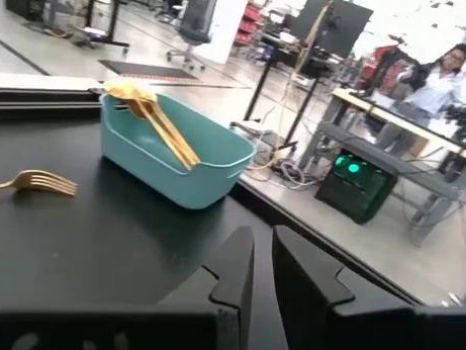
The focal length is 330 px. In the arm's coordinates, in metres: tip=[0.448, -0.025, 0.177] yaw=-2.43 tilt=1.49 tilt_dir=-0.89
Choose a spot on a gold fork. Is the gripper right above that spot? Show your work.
Gold fork: pixel (31, 180)
Where the gripper would land: below the picture
Offset right in the picture ≈ -0.190 m
Offset up in the picture ≈ 0.226 m
Picture right, in the arm's axes = (cos(yaw), sin(yaw)) = (cos(-2.43), sin(-2.43)) = (-0.757, -0.653)
Picture up, in the arm's axes = (-sin(yaw), cos(yaw)) = (0.653, -0.757)
Move = offset right × picture right + offset up × picture up = -0.190 × (-0.757, -0.653) + 0.226 × (0.653, -0.757) = (0.291, -0.047) m
Target = tip + move = (0.448, -0.025) + (0.291, -0.047) = (0.739, -0.072) m
Distance to move = √(0.291² + (-0.047)²) = 0.295 m
Lined up (within 0.02 m)? 0.295 ≥ 0.02, so no
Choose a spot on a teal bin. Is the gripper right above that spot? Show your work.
Teal bin: pixel (134, 148)
Where the gripper would land: below the picture
Offset right in the picture ≈ -0.104 m
Offset up in the picture ≈ 0.300 m
Picture right, in the arm's axes = (cos(yaw), sin(yaw)) = (cos(-2.43), sin(-2.43)) = (-0.757, -0.653)
Picture up, in the arm's axes = (-sin(yaw), cos(yaw)) = (0.653, -0.757)
Move = offset right × picture right + offset up × picture up = -0.104 × (-0.757, -0.653) + 0.300 × (0.653, -0.757) = (0.275, -0.159) m
Target = tip + move = (0.448, -0.025) + (0.275, -0.159) = (0.723, -0.184) m
Distance to move = √(0.275² + (-0.159)²) = 0.318 m
Lined up (within 0.02 m)? 0.318 ≥ 0.02, so no
